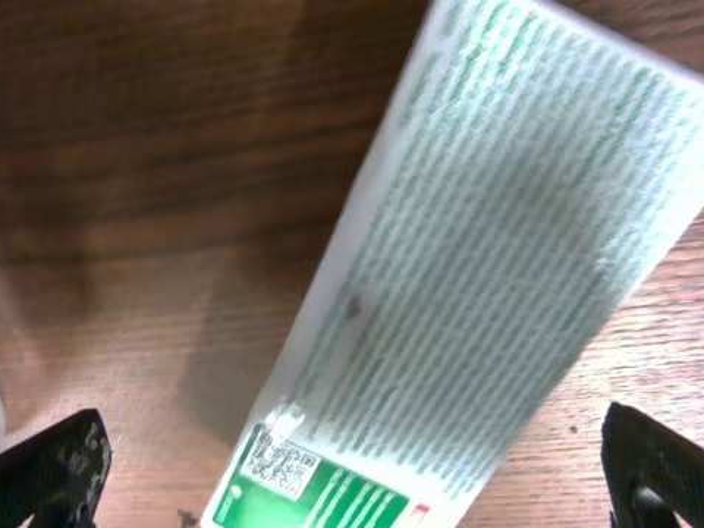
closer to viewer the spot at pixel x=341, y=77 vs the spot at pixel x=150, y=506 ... The spot at pixel x=341, y=77
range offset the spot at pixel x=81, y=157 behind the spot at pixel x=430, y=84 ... 1.6 in
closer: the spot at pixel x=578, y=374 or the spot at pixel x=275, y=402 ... The spot at pixel x=275, y=402
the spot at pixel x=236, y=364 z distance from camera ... 4.9 in
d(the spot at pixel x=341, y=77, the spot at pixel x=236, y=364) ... 3.0 in
